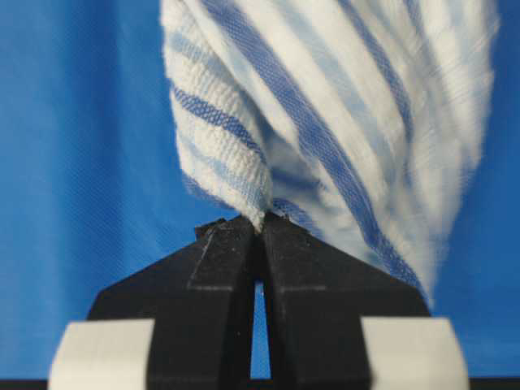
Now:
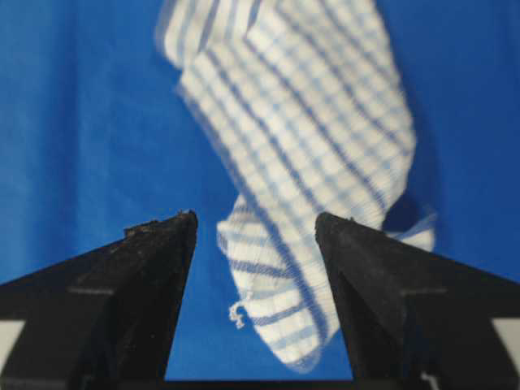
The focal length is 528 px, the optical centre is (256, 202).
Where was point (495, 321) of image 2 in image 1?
on the gripper
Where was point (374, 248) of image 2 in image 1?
on the gripper
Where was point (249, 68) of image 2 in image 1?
out of view
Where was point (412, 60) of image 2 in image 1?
out of view
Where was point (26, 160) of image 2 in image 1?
[46, 81]
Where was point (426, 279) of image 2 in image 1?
on the gripper
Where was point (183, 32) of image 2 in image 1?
out of view
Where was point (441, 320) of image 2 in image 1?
on the gripper
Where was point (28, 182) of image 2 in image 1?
[50, 113]
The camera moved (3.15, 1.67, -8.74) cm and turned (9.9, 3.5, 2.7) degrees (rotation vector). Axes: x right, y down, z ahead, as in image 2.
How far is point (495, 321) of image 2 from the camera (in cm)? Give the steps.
Same point in image 1: it moves with the camera, so can't triangulate
Depth by eye ≈ 7.5 cm
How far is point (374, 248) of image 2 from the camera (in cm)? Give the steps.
Same point in image 1: it moves with the camera, so can't triangulate
Depth by eye ≈ 10.9 cm
